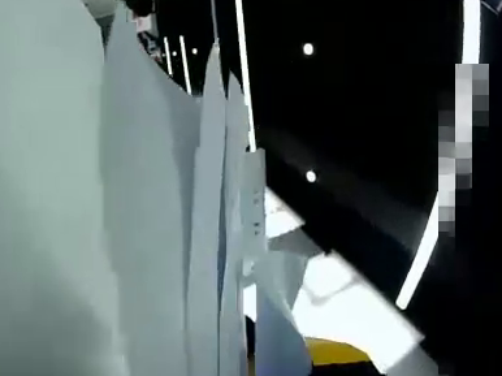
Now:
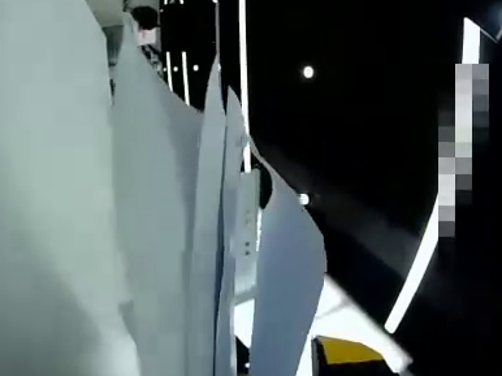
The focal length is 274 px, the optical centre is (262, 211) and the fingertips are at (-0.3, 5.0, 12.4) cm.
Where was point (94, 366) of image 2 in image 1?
[102, 366]
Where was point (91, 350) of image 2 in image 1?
[99, 350]
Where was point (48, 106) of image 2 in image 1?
[41, 101]
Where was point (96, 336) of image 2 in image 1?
[104, 335]
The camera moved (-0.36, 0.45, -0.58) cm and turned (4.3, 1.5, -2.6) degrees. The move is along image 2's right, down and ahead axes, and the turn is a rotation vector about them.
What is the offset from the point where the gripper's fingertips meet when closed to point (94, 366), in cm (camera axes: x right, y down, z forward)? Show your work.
In image 1: (102, 366)
Lens distortion: too large to triangulate
Estimated depth ≈ 13.0 cm
Right of the camera ≈ -10.8 cm
Down from the camera ≈ 9.9 cm
From the fingertips = (right, down, depth) − fingertips = (-10.8, 9.9, 13.0) − (-0.3, 5.0, 12.4) = (-10.5, 4.9, 0.6) cm
Between the fingers? no
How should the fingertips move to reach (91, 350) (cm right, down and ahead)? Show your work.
In image 1: (99, 350)
Lens distortion: too large to triangulate
Estimated depth ≈ 13.8 cm
Right of the camera ≈ -11.4 cm
Down from the camera ≈ 9.2 cm
From the fingertips = (right, down, depth) − fingertips = (-11.4, 9.2, 13.8) − (-0.3, 5.0, 12.4) = (-11.1, 4.2, 1.4) cm
Between the fingers? no
